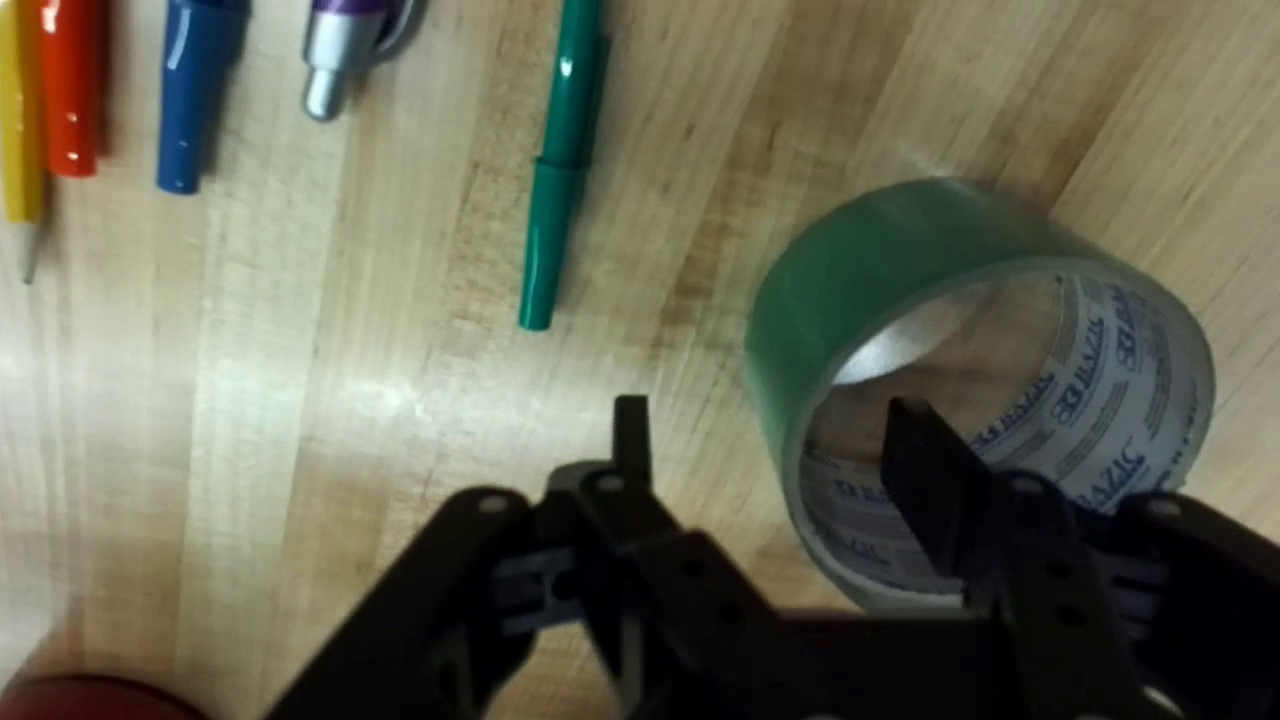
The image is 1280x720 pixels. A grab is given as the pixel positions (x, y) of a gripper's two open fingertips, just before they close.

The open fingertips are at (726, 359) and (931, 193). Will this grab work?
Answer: No

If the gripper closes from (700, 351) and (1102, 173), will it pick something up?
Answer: Yes

